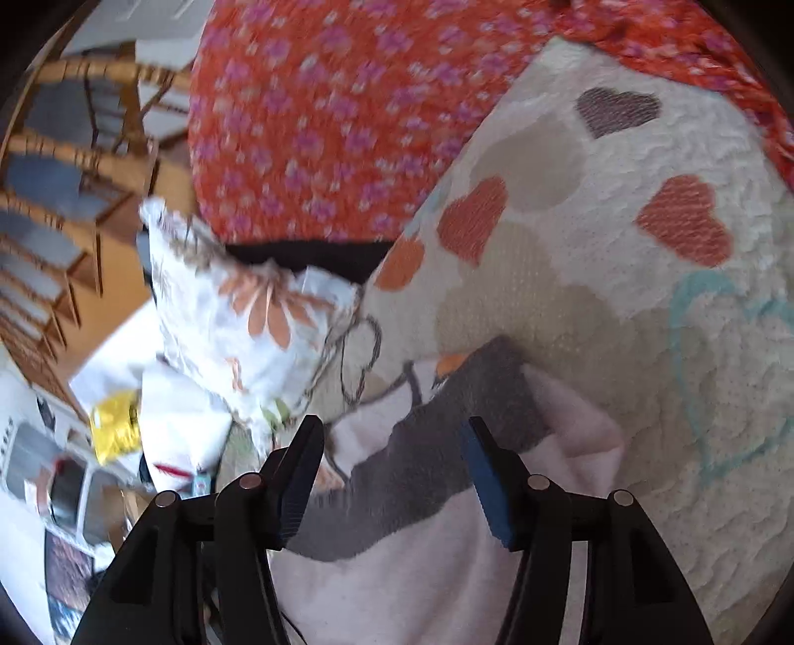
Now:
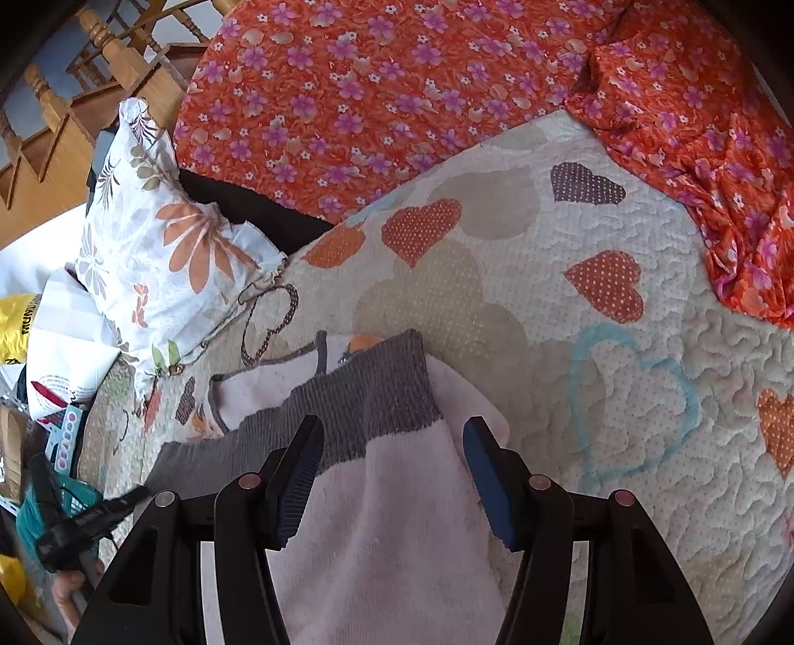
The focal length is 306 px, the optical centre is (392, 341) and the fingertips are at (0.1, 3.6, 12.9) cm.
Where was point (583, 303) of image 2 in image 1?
[665, 254]
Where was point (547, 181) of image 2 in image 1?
[578, 119]
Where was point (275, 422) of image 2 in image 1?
[383, 463]
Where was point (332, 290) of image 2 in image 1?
[408, 311]
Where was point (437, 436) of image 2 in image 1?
[550, 454]
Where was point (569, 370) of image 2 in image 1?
[670, 343]
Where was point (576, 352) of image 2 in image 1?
[673, 318]
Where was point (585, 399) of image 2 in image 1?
[693, 375]
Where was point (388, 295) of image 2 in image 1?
[462, 303]
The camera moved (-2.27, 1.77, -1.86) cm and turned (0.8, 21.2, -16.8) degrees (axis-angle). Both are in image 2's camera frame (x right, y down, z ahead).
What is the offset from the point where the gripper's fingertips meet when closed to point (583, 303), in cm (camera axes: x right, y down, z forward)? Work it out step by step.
Match in image 1: (665, 254)
Lens distortion: too large to triangulate
Depth by eye ≈ 17.1 cm
Right of the camera ≈ 12.5 cm
Down from the camera ≈ -2.5 cm
Offset = (right, down, depth) - fingertips = (12.5, -2.5, 17.1) - (0.1, 3.6, 12.9) = (12.4, -6.1, 4.2) cm
Would closing now pinch that exact spot? no
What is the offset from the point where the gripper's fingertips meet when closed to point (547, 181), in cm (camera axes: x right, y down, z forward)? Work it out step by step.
Match in image 1: (578, 119)
Lens distortion: too large to triangulate
Depth by eye ≈ 23.1 cm
Right of the camera ≈ 14.6 cm
Down from the camera ≈ -15.1 cm
Offset = (right, down, depth) - fingertips = (14.6, -15.1, 23.1) - (0.1, 3.6, 12.9) = (14.5, -18.7, 10.2) cm
Would closing now pinch that exact spot? no
